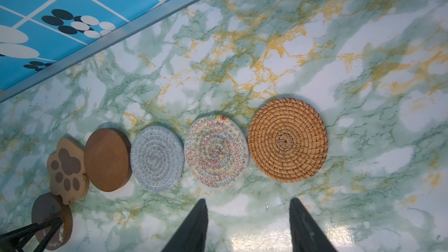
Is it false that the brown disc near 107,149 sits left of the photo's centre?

no

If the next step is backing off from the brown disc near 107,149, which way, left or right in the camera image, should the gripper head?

right

